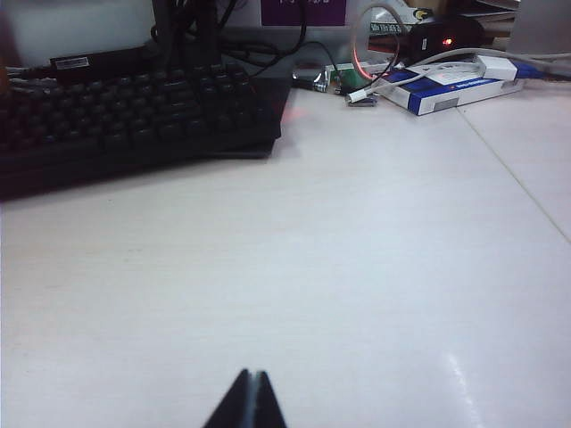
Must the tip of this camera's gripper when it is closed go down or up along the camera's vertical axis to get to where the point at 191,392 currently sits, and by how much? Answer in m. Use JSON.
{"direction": "down", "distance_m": 0.058}

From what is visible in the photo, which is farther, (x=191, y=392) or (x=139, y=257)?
(x=139, y=257)

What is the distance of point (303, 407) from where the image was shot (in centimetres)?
21.2

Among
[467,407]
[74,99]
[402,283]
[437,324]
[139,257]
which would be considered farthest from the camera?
[74,99]

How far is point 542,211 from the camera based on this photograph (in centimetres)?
34.4

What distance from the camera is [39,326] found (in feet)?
0.83

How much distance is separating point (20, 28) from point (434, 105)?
0.56 metres

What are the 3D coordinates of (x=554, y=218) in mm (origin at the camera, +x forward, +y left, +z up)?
(336, -216, -2)

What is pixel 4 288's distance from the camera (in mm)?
278

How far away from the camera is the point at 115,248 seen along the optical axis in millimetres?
310

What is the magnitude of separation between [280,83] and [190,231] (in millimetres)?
307

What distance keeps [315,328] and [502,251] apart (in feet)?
0.52

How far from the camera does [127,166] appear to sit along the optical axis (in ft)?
1.23

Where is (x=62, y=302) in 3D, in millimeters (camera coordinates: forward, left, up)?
(268, 152, -58)

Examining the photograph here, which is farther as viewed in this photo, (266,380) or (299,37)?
(299,37)

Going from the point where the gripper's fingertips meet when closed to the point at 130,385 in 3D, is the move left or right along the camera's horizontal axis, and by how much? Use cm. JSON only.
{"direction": "left", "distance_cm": 7.9}

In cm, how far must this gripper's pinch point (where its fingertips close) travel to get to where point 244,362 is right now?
14.7

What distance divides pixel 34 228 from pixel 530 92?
0.61m

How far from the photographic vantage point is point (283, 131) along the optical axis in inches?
18.34

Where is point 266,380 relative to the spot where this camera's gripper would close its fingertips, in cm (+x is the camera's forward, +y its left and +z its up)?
(12.9, 0.6, -5.3)

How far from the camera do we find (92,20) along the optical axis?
0.55m

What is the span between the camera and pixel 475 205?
35.0 cm

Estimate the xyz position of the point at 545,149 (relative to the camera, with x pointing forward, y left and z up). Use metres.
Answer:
(0.427, -0.265, 0.069)

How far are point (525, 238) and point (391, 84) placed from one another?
0.27 metres

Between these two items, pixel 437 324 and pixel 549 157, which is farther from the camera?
pixel 549 157

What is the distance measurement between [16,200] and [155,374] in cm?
23.7

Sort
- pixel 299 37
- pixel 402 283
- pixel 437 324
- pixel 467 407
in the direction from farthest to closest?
1. pixel 299 37
2. pixel 402 283
3. pixel 437 324
4. pixel 467 407
